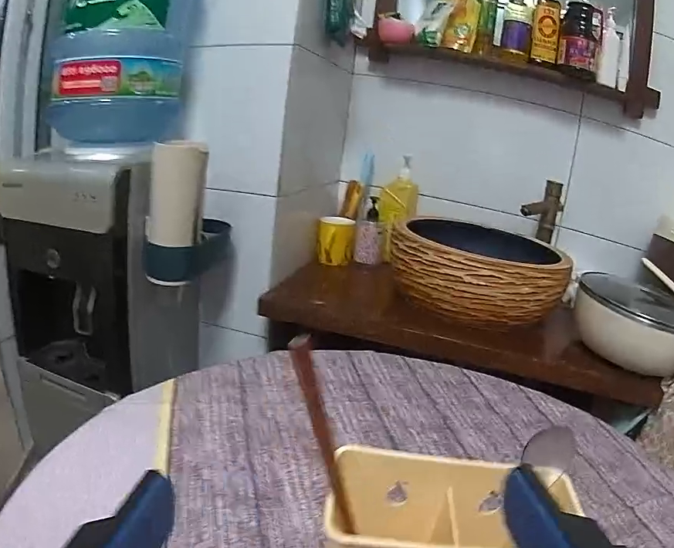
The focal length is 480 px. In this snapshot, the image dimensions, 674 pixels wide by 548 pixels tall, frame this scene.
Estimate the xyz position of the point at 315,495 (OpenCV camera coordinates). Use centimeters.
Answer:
(-2.1, 20.5, 40.6)

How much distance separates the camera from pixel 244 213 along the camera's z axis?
0.927 m

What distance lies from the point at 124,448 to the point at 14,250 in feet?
1.877

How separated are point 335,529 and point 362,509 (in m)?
0.068

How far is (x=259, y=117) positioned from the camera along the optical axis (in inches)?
34.18

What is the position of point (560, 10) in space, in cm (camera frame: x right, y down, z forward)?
(52.0, -65.1, 91.5)

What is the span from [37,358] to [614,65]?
4.757 ft

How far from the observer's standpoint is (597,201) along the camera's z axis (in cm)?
108.3

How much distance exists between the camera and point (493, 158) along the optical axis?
1.138m

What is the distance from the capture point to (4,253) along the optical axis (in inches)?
31.25

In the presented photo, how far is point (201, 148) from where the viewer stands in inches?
27.91

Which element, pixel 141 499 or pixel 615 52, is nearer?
pixel 141 499

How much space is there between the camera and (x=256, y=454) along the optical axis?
0.455m

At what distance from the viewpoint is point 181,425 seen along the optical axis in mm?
480

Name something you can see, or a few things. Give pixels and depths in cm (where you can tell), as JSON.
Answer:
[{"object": "metal spoon", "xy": [546, 448], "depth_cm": 24.0}, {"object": "water dispenser", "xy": [84, 258]}, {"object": "brown chopstick", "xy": [321, 433]}, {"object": "white pan", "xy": [638, 319], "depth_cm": 69.8}, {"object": "woven basin", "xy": [480, 273], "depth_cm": 79.3}]

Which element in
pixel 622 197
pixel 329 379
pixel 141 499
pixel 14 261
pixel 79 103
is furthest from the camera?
pixel 622 197

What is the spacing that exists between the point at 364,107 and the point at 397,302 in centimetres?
56.1

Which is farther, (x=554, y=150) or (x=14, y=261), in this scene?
(x=554, y=150)
